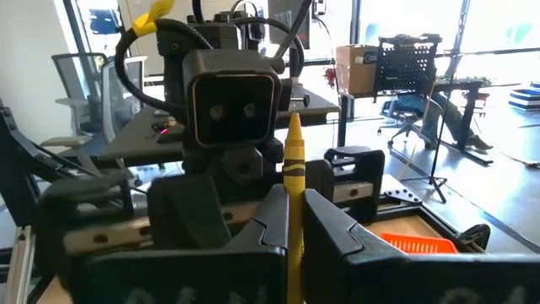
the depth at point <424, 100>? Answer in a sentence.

Relative to the camera, point <424, 100> sits at a depth of 263 cm.

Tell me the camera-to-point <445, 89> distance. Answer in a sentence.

Point <445, 89> appears at a camera distance of 224 cm.

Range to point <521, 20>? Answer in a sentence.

Seen from the camera, point <521, 20> lies at a depth of 382 cm.

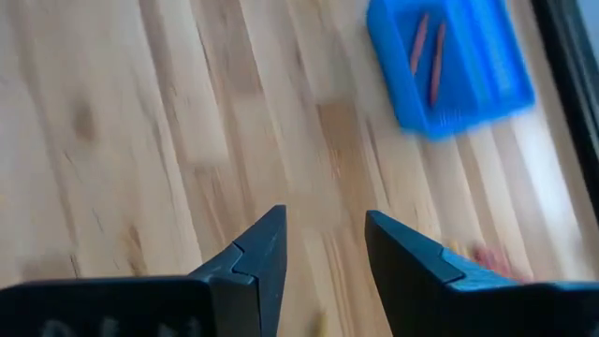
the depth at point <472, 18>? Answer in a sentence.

Relative to the camera, point <472, 18> sits at a depth of 29 cm.

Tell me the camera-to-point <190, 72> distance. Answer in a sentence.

Point <190, 72> appears at a camera distance of 27 cm.

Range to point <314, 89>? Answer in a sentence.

Seen from the camera, point <314, 89> lies at a depth of 29 cm.

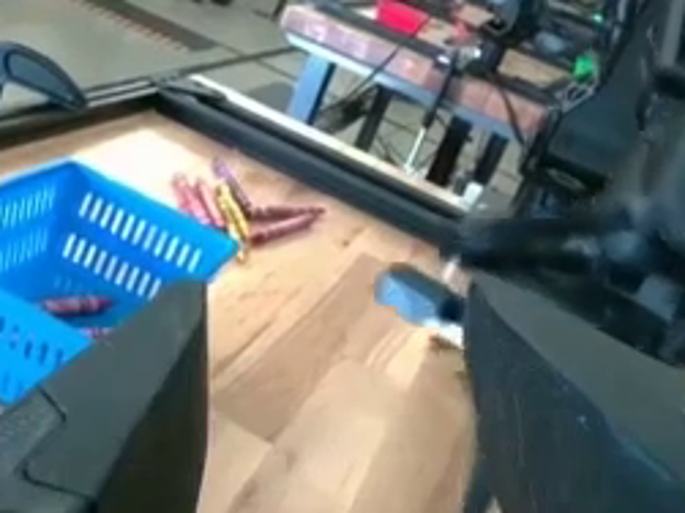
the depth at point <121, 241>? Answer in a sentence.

Relative to the camera, point <121, 241> sits at a depth of 48 cm.

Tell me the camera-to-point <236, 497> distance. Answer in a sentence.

Point <236, 497> appears at a camera distance of 38 cm.

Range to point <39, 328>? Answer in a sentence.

Seen from the camera, point <39, 328> lies at a depth of 34 cm.

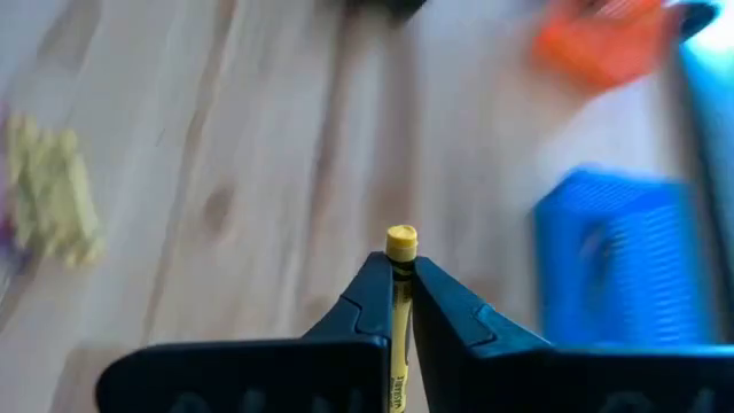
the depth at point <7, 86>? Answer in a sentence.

Relative to the camera, point <7, 86> sits at a depth of 26 cm.

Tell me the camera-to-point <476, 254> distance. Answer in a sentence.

Point <476, 254> appears at a camera distance of 32 cm.

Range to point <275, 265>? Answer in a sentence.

Seen from the camera, point <275, 265> lies at a depth of 27 cm.

